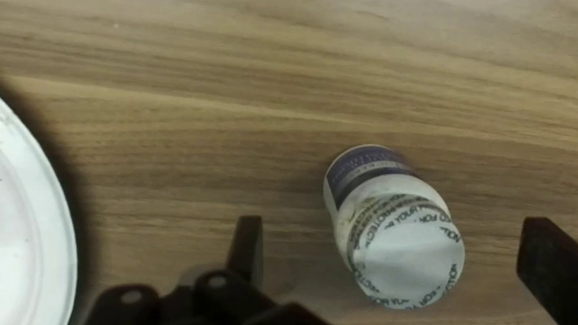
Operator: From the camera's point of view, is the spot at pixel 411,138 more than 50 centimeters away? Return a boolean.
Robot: False
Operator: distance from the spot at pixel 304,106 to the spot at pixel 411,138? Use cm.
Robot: 5.7 centimeters
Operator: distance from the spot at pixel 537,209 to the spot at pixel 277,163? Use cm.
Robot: 14.0 centimeters
